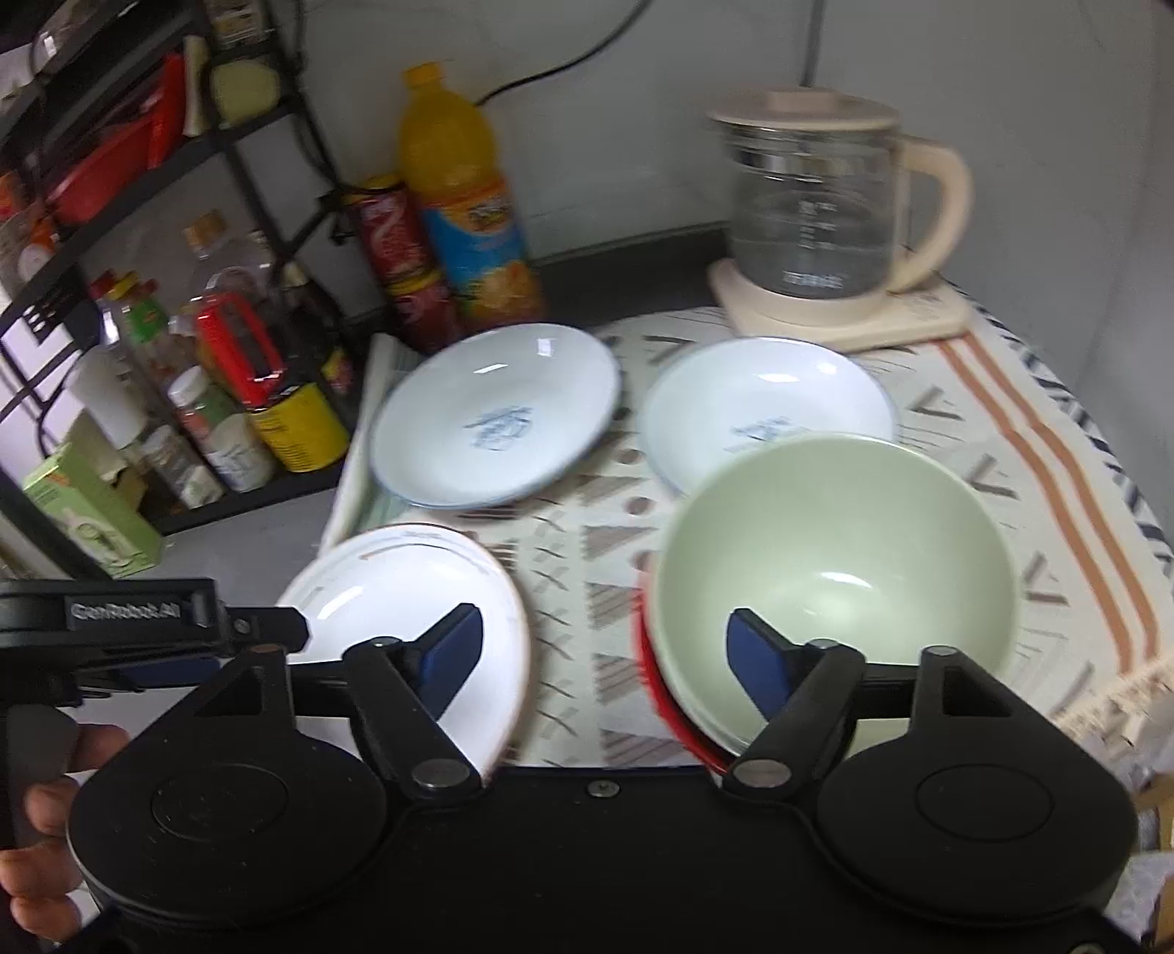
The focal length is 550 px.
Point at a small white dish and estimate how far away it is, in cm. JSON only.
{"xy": [389, 581], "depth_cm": 33.8}
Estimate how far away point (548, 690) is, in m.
0.28
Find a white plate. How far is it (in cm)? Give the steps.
Location: (495, 415)
Edge pixels: (376, 477), (614, 358)
Size in the image = sqrt((614 - 376)^2 + (477 - 358)^2) = 266 px
Real size: about 19.7 cm
Distance = focal length * real size / size in the image = 550 * 19.7 / 266 = 40.7 cm
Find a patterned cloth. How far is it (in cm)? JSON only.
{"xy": [980, 405], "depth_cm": 35.0}
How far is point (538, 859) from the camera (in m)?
0.04
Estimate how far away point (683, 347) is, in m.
0.45
